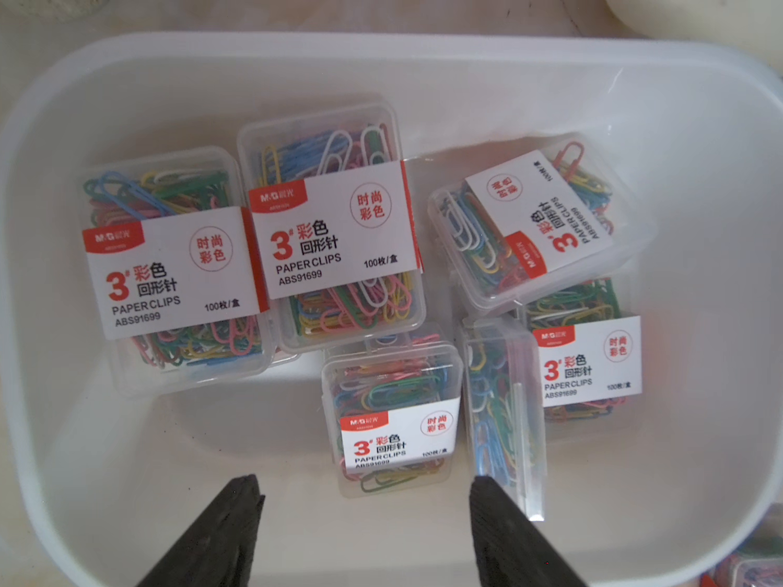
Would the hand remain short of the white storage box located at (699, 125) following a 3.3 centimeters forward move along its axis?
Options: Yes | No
Yes
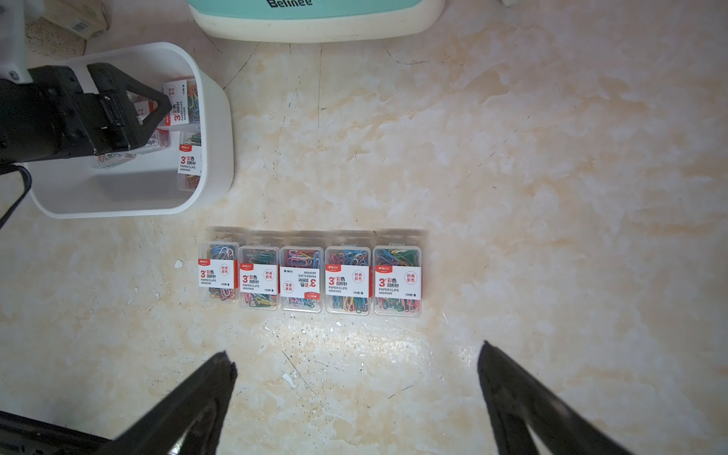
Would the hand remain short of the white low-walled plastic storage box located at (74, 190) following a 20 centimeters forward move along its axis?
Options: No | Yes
Yes
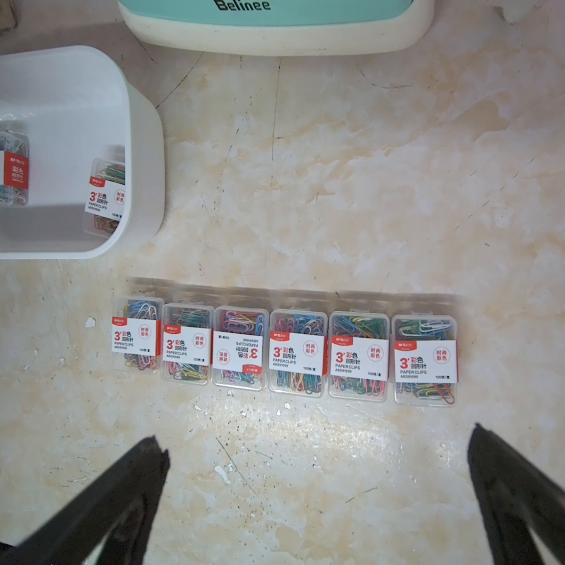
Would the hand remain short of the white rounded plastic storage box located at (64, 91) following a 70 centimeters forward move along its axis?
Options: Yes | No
No
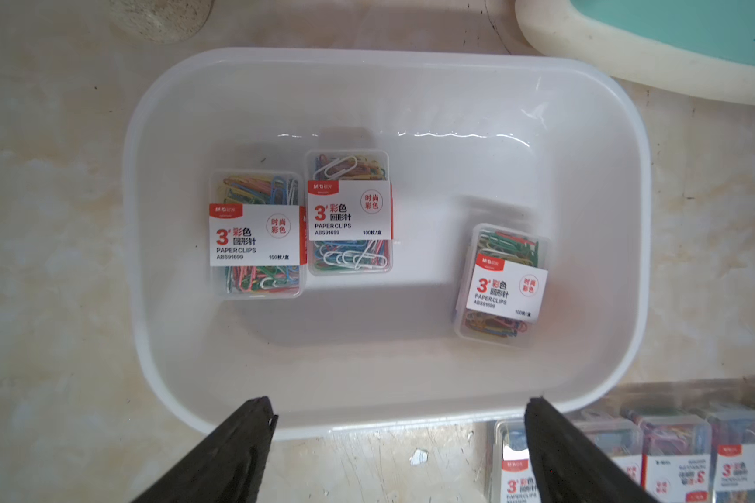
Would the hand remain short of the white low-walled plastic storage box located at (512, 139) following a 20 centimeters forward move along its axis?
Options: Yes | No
No
